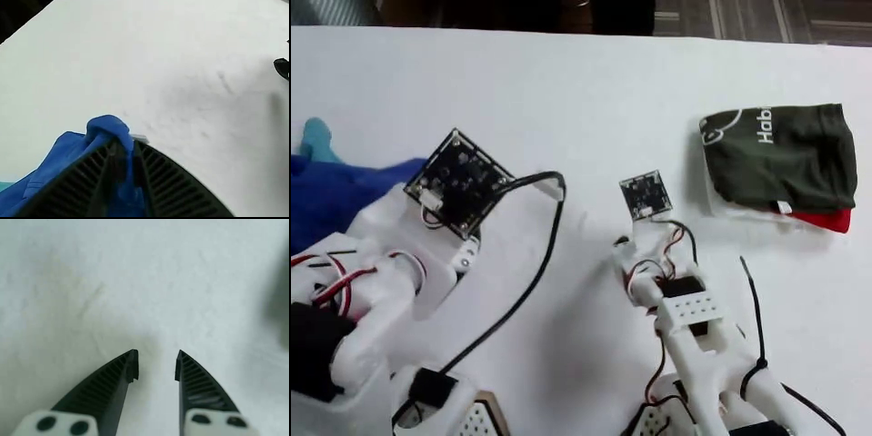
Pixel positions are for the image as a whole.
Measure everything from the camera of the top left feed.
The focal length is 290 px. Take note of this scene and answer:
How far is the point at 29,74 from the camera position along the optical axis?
47.2 cm

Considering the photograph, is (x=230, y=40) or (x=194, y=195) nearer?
(x=194, y=195)

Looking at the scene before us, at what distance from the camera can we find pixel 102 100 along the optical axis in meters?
0.408

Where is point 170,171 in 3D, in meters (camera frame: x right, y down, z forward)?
(0.009, 0.023, 0.107)

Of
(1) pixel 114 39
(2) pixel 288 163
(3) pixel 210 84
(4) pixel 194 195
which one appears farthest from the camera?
(1) pixel 114 39

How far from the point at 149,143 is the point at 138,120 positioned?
35 mm

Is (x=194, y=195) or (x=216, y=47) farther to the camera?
(x=216, y=47)

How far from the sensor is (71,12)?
484 millimetres

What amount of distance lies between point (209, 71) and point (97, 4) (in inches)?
8.77

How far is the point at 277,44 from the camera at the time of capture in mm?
351

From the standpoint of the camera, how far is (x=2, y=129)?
0.453 metres

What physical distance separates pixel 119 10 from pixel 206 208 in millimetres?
408

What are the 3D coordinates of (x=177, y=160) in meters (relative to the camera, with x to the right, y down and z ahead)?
(0.039, 0.061, 0.346)

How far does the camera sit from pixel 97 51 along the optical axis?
17.32 inches

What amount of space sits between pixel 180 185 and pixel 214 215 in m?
0.017

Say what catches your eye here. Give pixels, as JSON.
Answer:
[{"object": "blue shirt", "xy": [105, 131]}]

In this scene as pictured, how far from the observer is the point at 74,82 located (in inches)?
17.15

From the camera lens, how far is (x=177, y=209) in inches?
3.50
